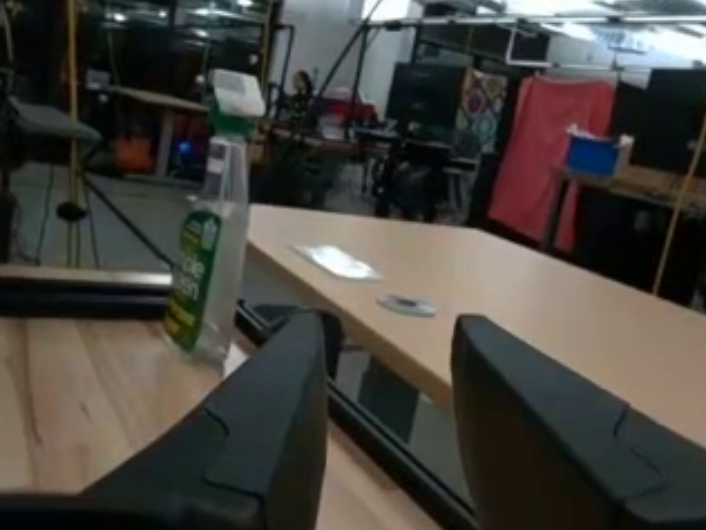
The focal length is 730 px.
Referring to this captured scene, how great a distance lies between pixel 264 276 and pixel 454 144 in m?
3.94

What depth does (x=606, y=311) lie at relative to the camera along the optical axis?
3.608ft

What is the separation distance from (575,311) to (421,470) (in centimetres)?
58.8

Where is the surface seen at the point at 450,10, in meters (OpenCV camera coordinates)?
(0.767, -2.031, 5.732)

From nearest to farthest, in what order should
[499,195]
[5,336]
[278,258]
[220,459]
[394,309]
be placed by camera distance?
[220,459] < [5,336] < [394,309] < [278,258] < [499,195]

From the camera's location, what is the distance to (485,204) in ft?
14.70

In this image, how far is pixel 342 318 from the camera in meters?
0.84

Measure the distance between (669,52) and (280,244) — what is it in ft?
18.29

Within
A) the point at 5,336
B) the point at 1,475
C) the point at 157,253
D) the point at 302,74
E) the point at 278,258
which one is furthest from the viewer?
the point at 302,74

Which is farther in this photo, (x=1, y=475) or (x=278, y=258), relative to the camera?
(x=278, y=258)

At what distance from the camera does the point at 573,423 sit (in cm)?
7.4

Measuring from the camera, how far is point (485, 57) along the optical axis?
18.711ft

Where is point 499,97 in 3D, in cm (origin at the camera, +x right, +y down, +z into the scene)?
(94.2, -109.2, 472.6)

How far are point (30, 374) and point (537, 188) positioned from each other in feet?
12.19

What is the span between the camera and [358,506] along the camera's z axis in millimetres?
504

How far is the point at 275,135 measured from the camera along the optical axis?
4823 mm

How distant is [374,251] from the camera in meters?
1.22

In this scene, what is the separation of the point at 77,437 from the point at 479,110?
4.51 metres

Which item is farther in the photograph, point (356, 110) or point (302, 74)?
point (302, 74)

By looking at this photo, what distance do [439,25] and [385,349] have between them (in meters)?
5.35

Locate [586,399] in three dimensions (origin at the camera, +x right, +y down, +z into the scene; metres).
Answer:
(0.025, 0.014, 0.080)

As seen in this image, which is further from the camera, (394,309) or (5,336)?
(394,309)

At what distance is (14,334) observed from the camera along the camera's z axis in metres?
0.66
